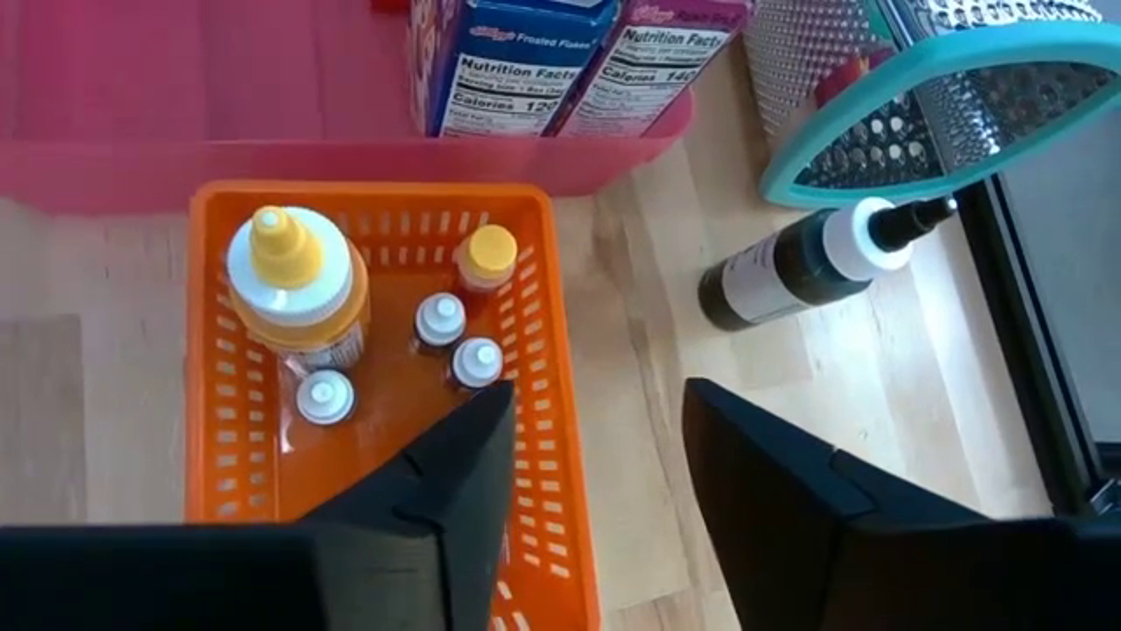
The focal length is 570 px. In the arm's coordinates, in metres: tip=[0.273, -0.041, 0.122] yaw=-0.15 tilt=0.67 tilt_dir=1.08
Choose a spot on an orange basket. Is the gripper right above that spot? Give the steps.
Orange basket: at (526, 298)
Spot straight below the gripper: (501, 439)
Gap right in the image ≈ 0.001 m
Gap up in the image ≈ 0.049 m
Image right, in the arm's axes = (cos(yaw), sin(yaw)) = (cos(-0.15), sin(-0.15)) = (0.989, -0.149)
Image up, in the arm's axes = (-sin(yaw), cos(yaw)) = (0.149, 0.989)
Move = gap right × image right + gap up × image up = 0.001 × (0.989, -0.149) + 0.049 × (0.149, 0.989) = (0.008, 0.048) m
New position = tip + move = (0.273, -0.041) + (0.008, 0.048) = (0.281, 0.007) m
Distance to move = √(0.008² + 0.048²) = 0.049 m
Lined up (within 0.02 m)? 0.049 ≥ 0.02, so no
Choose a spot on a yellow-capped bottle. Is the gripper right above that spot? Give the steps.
Yellow-capped bottle: at (298, 290)
Spot straight below the gripper: (501, 439)
Gap right in the image ≈ -0.065 m
Gap up in the image ≈ 0.028 m
Image right, in the arm's axes = (cos(yaw), sin(yaw)) = (cos(-0.15), sin(-0.15)) = (0.989, -0.149)
Image up, in the arm's axes = (-sin(yaw), cos(yaw)) = (0.149, 0.989)
Move = gap right × image right + gap up × image up = -0.065 × (0.989, -0.149) + 0.028 × (0.149, 0.989) = (-0.060, 0.037) m
New position = tip + move = (0.273, -0.041) + (-0.060, 0.037) = (0.213, -0.004) m
Distance to move = √((-0.060)² + 0.037²) = 0.070 m
Lined up (within 0.02 m)? 0.070 ≥ 0.02, so no
